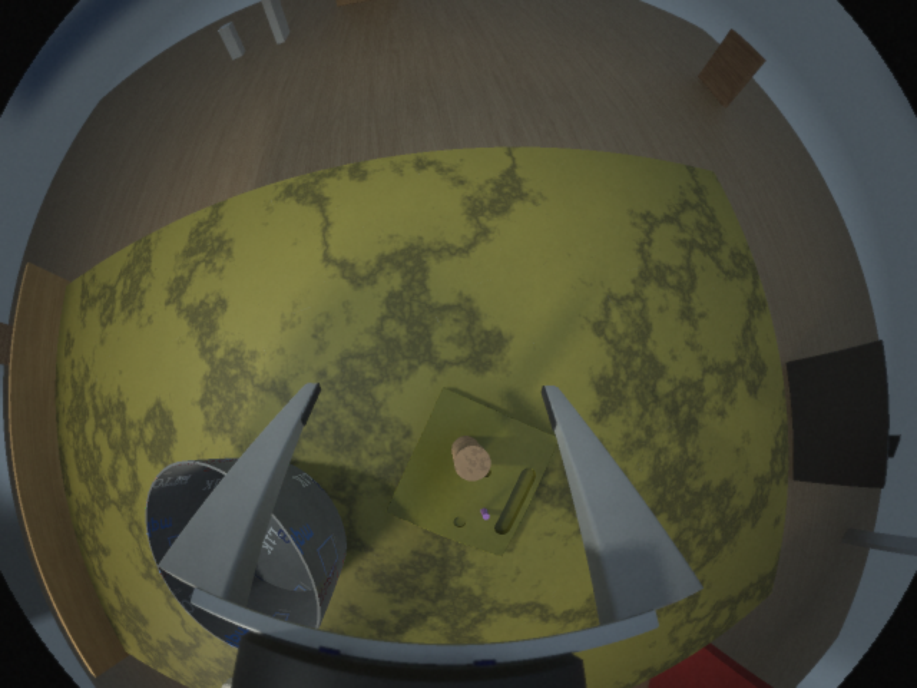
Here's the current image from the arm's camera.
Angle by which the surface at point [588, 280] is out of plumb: 90°
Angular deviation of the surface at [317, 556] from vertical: 4°
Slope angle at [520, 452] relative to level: 0°
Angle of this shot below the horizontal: 79°
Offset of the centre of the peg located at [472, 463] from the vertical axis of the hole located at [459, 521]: 0.062 metres
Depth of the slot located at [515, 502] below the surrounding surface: 0.009 metres
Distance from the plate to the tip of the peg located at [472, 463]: 0.061 metres
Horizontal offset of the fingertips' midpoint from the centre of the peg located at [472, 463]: 0.050 metres
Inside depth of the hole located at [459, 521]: 0.003 metres
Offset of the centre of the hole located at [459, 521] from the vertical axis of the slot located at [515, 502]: 0.048 metres
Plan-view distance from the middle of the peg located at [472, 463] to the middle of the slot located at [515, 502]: 0.062 metres
